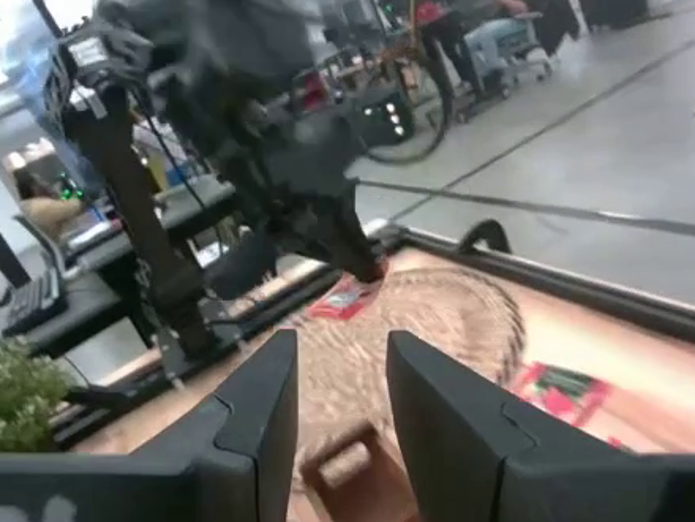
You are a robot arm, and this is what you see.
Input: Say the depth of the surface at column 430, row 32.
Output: 15.3ft
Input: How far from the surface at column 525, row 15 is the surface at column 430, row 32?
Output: 2.6ft
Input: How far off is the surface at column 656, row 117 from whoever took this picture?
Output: 10.4ft
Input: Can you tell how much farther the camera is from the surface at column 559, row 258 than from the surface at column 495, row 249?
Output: 5.1ft
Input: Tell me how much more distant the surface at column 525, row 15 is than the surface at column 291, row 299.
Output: 12.5ft
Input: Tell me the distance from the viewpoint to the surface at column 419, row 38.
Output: 15.4ft
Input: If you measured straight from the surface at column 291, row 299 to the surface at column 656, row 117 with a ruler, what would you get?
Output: 10.4ft
